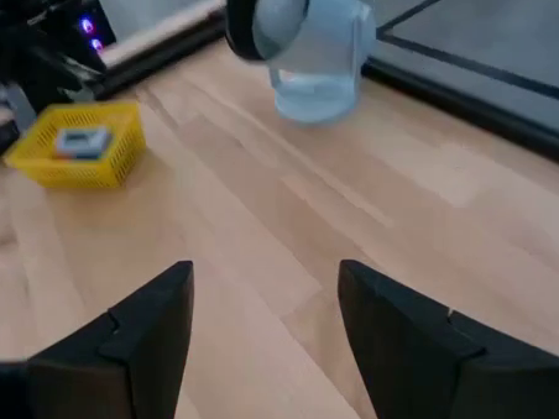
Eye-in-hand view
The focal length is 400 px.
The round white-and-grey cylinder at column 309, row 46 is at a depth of 0.403 m.
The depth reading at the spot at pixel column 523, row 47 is 1.973 m.
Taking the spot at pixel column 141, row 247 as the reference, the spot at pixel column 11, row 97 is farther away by 0.179 m.
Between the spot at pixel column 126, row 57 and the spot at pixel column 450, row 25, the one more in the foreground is the spot at pixel column 126, row 57.
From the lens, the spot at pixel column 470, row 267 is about 0.340 m away.
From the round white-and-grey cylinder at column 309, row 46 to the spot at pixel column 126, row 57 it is 0.433 m.
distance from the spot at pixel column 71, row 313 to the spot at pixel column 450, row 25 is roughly 2.380 m
